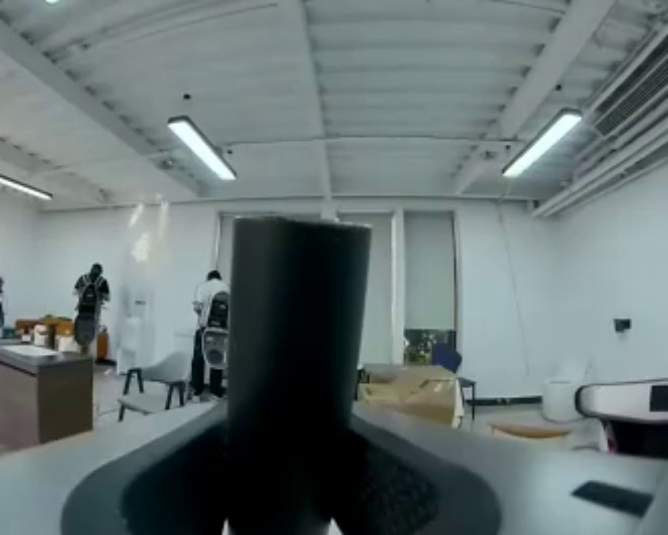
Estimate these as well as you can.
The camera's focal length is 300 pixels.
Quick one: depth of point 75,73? 1.60m
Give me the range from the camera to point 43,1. 0.92m
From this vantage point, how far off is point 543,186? 3.84m
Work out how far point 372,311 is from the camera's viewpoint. 4.13m
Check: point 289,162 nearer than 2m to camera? nope
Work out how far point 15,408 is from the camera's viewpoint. 1.10m
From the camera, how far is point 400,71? 2.05m
